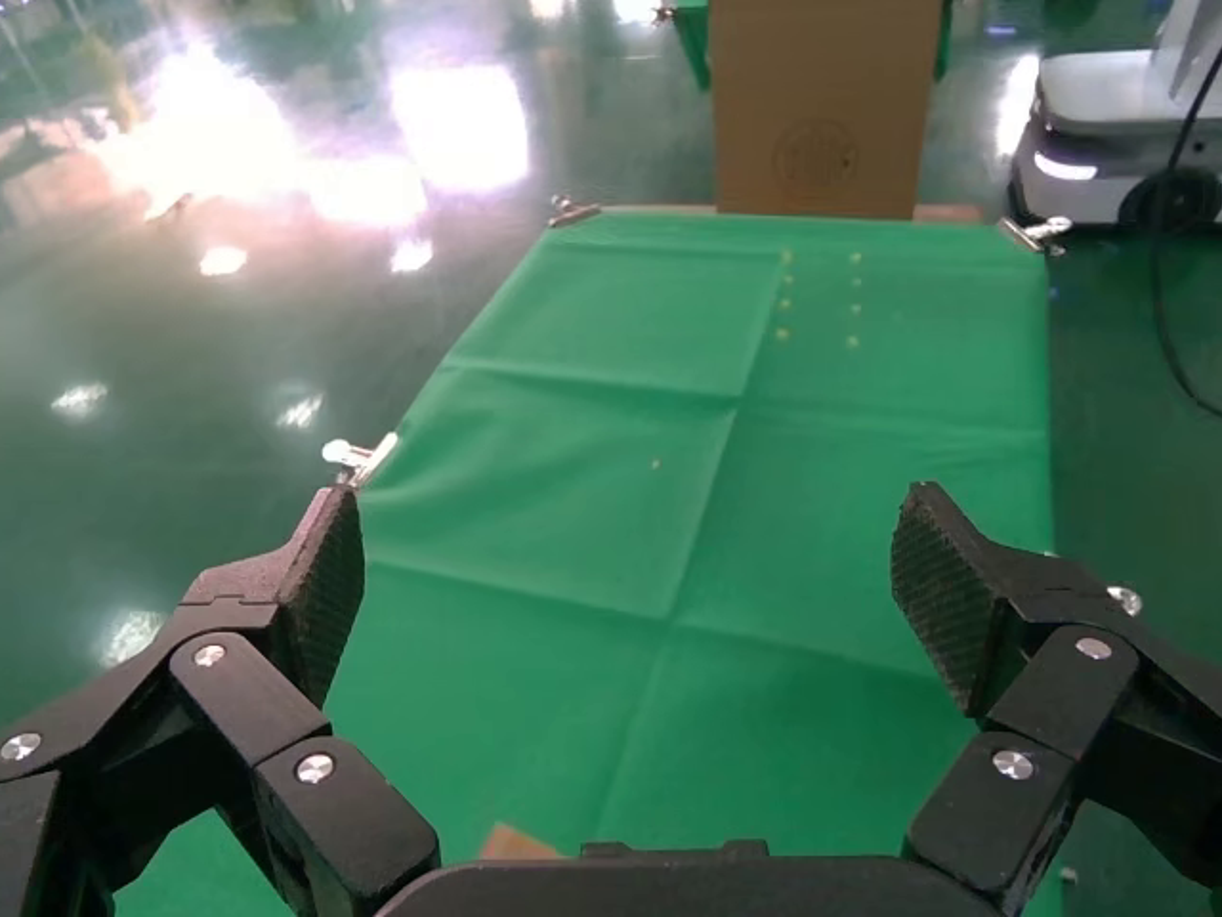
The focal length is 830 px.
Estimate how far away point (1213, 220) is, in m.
1.698
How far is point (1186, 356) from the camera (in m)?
1.471
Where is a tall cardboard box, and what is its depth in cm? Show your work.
Position in the image: (825, 107)
Edges: (715, 109), (927, 109)
Span in the image = 927 − 715 = 212 px
Real span ≈ 34.2 cm
Distance from the camera = focal length × real span ÷ span in the image = 830 × 34.2 ÷ 212 = 133.9 cm
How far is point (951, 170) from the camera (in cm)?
214.1
